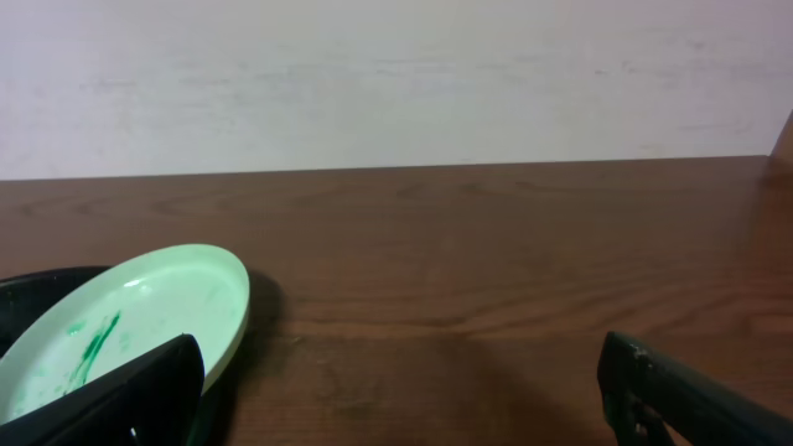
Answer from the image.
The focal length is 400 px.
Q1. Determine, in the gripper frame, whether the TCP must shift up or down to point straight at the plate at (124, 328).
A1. The gripper should go down.

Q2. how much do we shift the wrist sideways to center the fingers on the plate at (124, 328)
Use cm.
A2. From here, 22.2 cm to the left.

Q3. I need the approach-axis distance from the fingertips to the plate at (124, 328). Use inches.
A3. 7.4 in.

